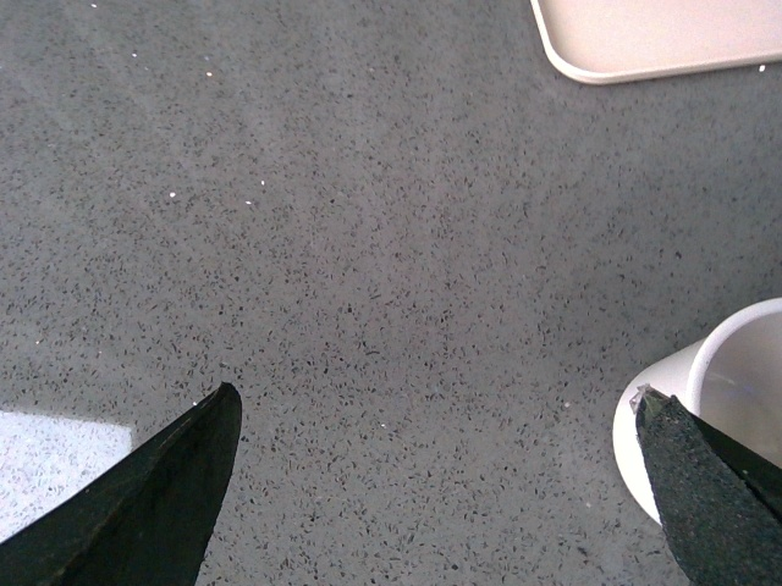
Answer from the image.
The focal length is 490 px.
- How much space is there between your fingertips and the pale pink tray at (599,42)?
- 0.322 m, roughly.
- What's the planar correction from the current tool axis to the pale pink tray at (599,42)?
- It's 0.131 m right and 0.058 m up in the gripper's frame.
